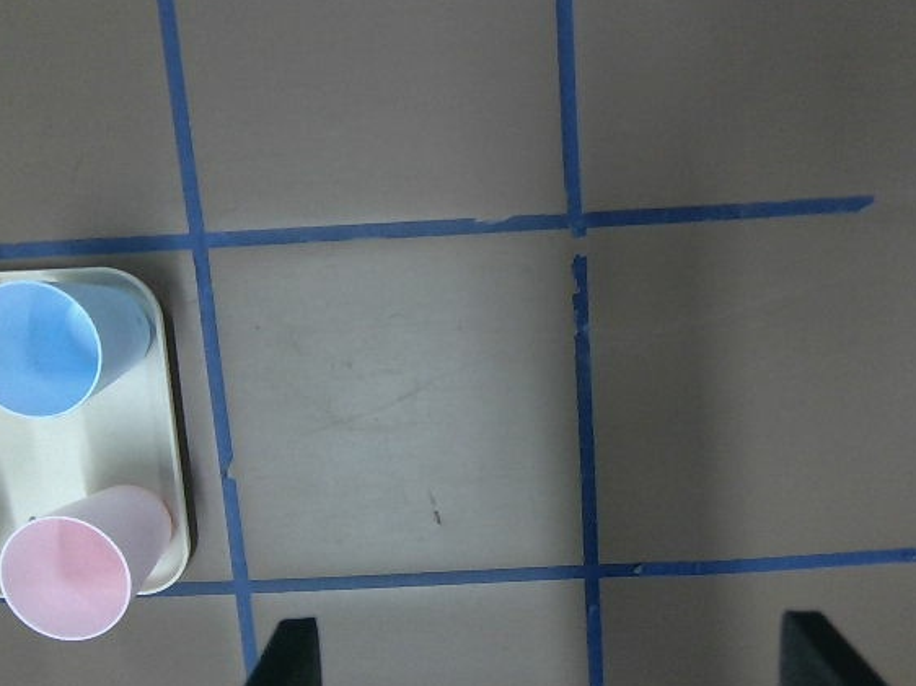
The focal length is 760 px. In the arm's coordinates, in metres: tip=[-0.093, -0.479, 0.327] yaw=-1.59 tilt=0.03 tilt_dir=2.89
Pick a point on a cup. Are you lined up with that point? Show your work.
Cup: at (75, 564)
Going straight down, the gripper lands at: (513, 375)
Offset right in the picture ≈ -0.281 m
Offset up in the picture ≈ -0.111 m
Picture right, in the arm's axes = (cos(yaw), sin(yaw)) = (cos(-1.59), sin(-1.59)) = (-0.019, -1.000)
Picture up, in the arm's axes = (-sin(yaw), cos(yaw)) = (1.000, -0.019)
Move = offset right * picture right + offset up * picture up = -0.281 * (-0.019, -1.000) + (-0.111) * (1.000, -0.019) = (-0.106, 0.283) m
Goal = tip + move = (-0.093, -0.479) + (-0.106, 0.283) = (-0.199, -0.196) m
Distance to move = sqrt((-0.106)^2 + 0.283^2) = 0.302 m
Lined up (within 0.02 m)? 0.302 >= 0.02, so no
